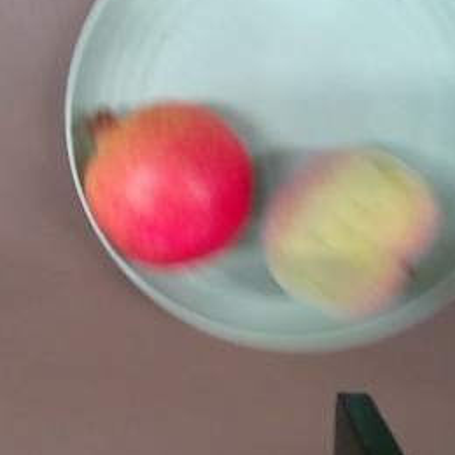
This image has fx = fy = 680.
Seen from the camera, the mint green plate at (319, 14) lies at a depth of 34.1 centimetres.
In reality, the fruit at (168, 174) is 7.8 centimetres wide.
The fruit at (168, 174) appears at a camera distance of 29.7 centimetres.
